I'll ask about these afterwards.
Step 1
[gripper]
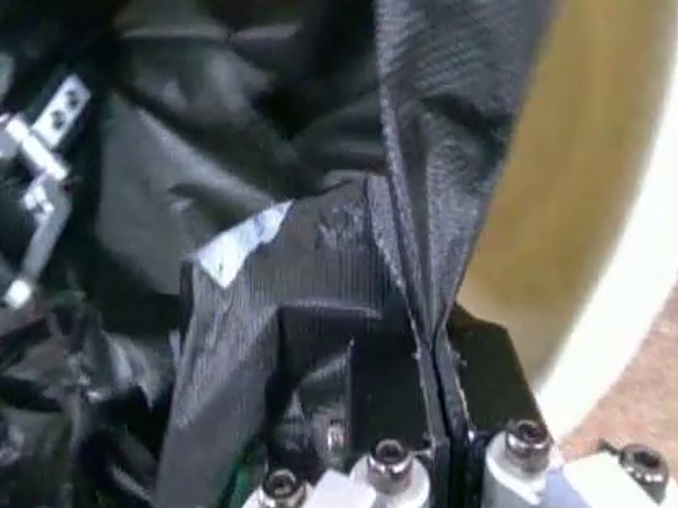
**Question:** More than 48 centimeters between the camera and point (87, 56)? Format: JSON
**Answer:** {"answer": false}

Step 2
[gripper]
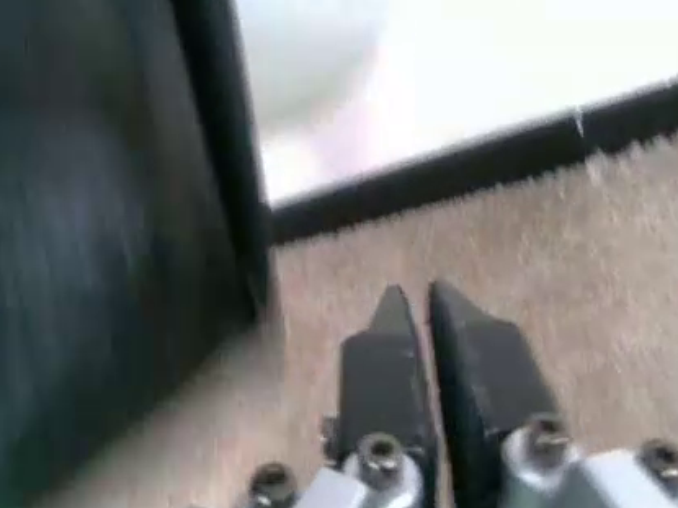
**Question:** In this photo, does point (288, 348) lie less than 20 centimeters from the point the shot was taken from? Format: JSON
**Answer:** {"answer": false}

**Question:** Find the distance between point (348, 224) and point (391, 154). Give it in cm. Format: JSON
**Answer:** {"answer_cm": 9.3}

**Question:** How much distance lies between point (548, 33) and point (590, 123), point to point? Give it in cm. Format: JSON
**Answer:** {"answer_cm": 9.4}

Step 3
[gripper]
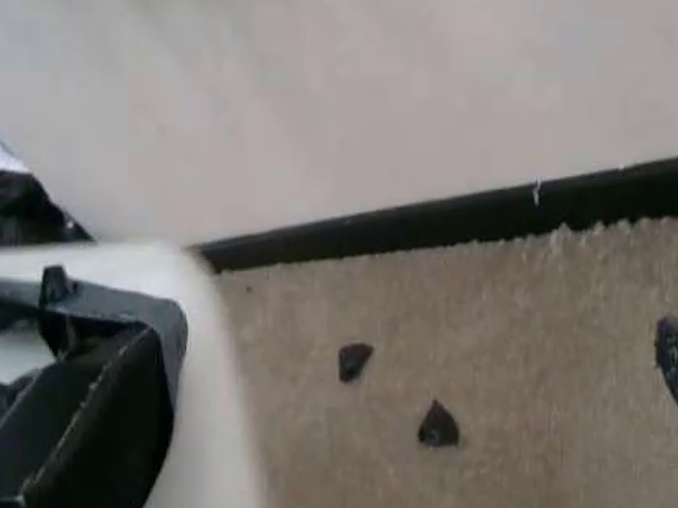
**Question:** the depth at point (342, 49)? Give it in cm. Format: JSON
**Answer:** {"answer_cm": 52.2}

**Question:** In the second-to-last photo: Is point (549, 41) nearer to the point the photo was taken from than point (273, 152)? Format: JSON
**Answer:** {"answer": true}

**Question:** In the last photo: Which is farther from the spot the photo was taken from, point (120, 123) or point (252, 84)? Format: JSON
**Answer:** {"answer": "point (120, 123)"}

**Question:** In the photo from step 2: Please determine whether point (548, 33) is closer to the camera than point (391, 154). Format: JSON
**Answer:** {"answer": true}

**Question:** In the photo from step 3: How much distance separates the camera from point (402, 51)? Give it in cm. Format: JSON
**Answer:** {"answer_cm": 50.0}

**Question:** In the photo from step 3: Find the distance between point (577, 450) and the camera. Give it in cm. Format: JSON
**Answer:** {"answer_cm": 43.9}

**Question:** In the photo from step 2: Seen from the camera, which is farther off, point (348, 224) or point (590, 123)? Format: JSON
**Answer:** {"answer": "point (348, 224)"}

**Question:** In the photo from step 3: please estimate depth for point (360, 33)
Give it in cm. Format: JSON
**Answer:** {"answer_cm": 50.5}

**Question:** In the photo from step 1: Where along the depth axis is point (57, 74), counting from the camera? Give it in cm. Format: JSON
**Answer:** {"answer_cm": 22.8}

